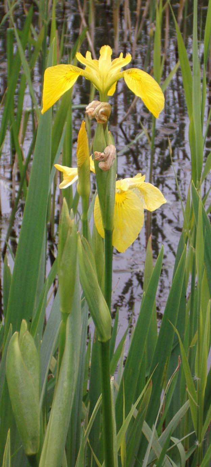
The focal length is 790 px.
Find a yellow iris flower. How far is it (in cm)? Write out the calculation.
Position in the image: (102, 80)
Edge pixels: (44, 75), (158, 84)
Apparent size = sqrt((158 - 44)^2 + (84 - 75)^2) = 114 px
Real size ≈ 9.0 cm
Depth = focal length * real size / apparent size = 790 * 9.0 / 114 = 62.4 cm
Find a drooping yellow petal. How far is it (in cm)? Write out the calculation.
Position in the image: (123, 219)
Edge pixels: (118, 251), (127, 190)
Apparent size = sqrt((127 - 118)^2 + (251 - 190)^2) = 62 px
Real size ≈ 4.8 cm
Depth = focal length * real size / apparent size = 790 * 4.8 / 62 = 61.2 cm
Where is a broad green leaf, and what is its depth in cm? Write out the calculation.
Position in the image: (30, 229)
Edge pixels: (4, 338), (51, 49)
Apparent size = sqrt((51 - 4)^2 + (338 - 49)^2) = 293 px
Real size ≈ 26.7 cm
Depth = focal length * real size / apparent size = 790 * 26.7 / 293 = 72.0 cm
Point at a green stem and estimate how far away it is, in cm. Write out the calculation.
Position in the image: (108, 267)
Edge pixels: (109, 230), (110, 310)
Apparent size = sqrt((110 - 109)^2 + (310 - 230)^2) = 80 px
Real size ≈ 6.0 cm
Depth = focal length * real size / apparent size = 790 * 6.0 / 80 = 59.2 cm
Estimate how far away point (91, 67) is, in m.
0.636
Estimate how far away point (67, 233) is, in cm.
56.5
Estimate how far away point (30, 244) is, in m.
0.720
